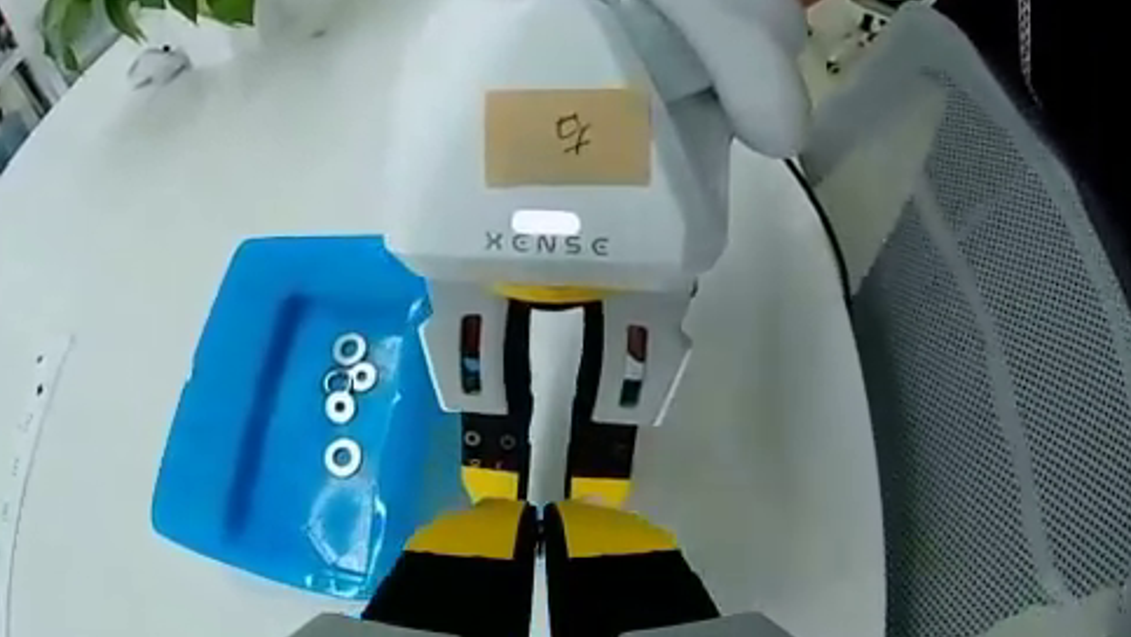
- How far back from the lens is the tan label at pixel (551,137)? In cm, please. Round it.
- 7cm
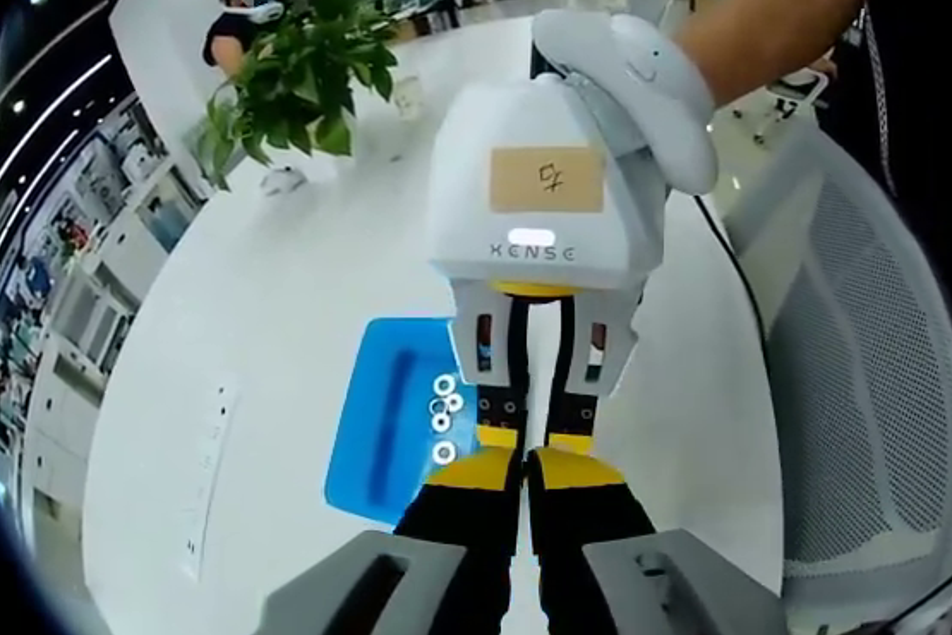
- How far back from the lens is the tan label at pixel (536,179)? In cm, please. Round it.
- 8cm
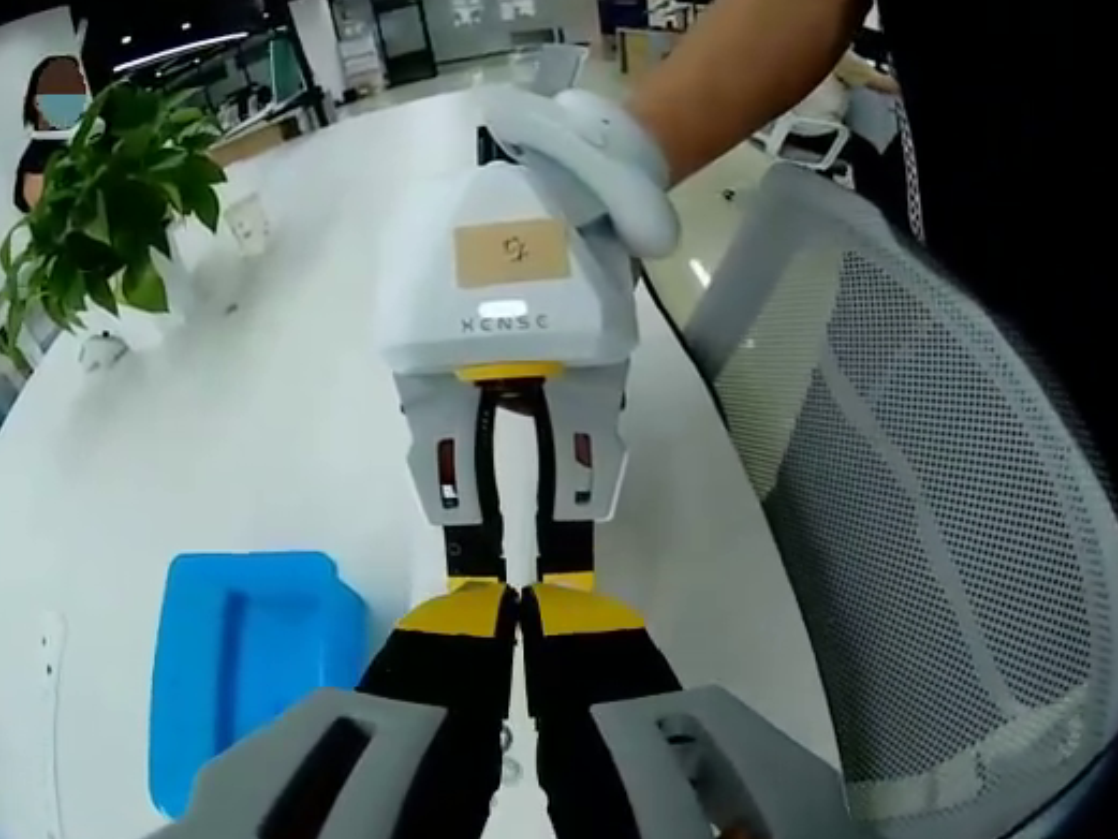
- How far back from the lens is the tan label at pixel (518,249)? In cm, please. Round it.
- 10cm
